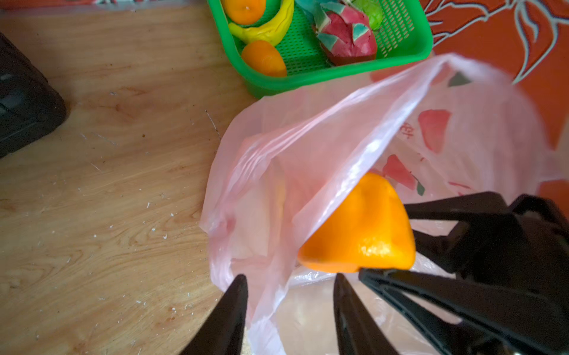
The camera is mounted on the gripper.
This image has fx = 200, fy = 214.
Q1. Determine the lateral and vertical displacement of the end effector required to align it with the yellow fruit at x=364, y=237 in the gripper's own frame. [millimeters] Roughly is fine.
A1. 41 mm right, then 11 mm up.

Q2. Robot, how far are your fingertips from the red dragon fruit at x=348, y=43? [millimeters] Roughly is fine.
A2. 369 mm.

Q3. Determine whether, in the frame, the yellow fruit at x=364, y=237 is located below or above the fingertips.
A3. Above.

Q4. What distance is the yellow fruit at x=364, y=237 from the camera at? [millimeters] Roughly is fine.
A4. 105 mm.

